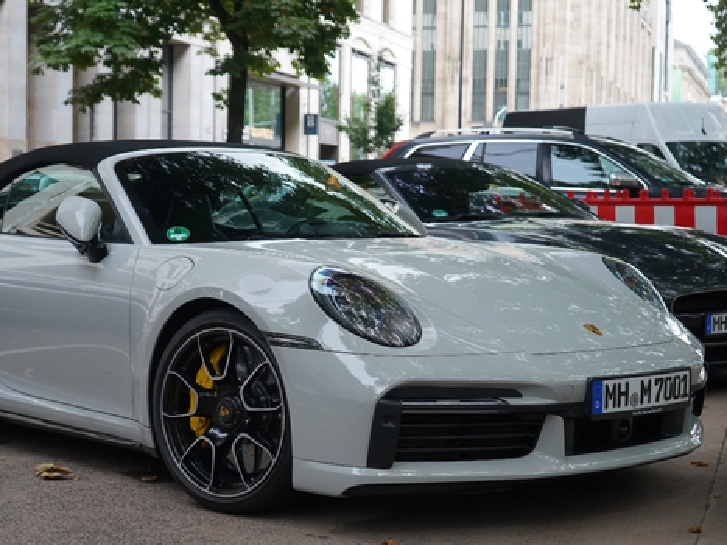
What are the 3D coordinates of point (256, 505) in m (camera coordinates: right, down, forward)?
(-0.37, 0.80, 4.94)

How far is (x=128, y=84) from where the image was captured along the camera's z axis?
83.8ft

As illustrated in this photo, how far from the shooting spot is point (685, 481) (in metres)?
5.76

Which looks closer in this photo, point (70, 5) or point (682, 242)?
point (682, 242)

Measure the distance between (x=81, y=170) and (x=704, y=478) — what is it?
2.82 meters

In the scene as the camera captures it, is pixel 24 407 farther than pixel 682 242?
No

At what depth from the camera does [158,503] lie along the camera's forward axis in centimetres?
521

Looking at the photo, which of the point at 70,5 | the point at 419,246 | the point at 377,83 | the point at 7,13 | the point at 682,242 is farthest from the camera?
the point at 377,83

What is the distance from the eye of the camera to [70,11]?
24.7m

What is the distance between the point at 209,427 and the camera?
202 inches

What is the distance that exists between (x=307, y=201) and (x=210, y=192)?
44 centimetres

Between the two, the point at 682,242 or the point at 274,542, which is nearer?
the point at 274,542

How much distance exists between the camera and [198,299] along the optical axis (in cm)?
510

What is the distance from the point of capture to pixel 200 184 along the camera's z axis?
18.8ft

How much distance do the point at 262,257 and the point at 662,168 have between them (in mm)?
8749

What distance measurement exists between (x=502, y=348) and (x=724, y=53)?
21.0 metres

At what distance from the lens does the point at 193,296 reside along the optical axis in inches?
200

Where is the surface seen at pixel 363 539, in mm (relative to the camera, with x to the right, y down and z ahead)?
(0, 880, 4742)

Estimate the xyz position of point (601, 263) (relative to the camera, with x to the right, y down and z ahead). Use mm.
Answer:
(1003, -36, 6111)

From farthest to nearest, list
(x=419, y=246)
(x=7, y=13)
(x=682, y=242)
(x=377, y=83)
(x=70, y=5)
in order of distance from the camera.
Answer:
(x=377, y=83)
(x=7, y=13)
(x=70, y=5)
(x=682, y=242)
(x=419, y=246)

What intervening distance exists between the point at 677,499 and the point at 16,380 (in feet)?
8.84

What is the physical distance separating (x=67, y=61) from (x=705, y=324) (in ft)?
59.4

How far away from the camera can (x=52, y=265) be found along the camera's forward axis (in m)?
5.74
